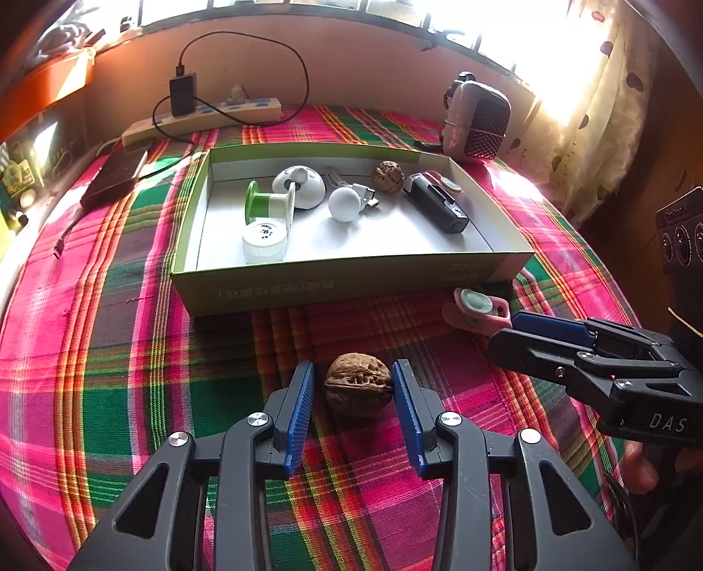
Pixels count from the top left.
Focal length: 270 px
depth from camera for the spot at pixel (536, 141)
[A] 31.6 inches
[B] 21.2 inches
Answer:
B
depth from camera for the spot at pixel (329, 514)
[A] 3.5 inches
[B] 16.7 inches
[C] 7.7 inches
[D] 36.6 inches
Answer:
A
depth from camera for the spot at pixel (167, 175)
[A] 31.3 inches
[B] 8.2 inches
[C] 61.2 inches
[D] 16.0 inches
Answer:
B
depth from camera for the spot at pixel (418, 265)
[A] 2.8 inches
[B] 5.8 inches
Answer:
B
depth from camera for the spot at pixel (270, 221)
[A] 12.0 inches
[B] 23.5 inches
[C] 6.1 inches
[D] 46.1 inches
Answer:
C
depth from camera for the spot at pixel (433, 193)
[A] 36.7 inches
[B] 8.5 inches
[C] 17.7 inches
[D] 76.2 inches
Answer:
B
